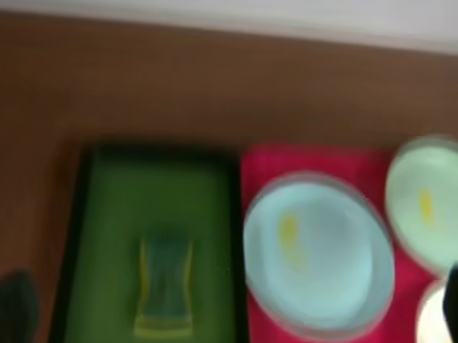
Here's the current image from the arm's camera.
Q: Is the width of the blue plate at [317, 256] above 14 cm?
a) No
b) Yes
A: b
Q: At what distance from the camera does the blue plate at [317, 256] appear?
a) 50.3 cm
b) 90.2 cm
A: a
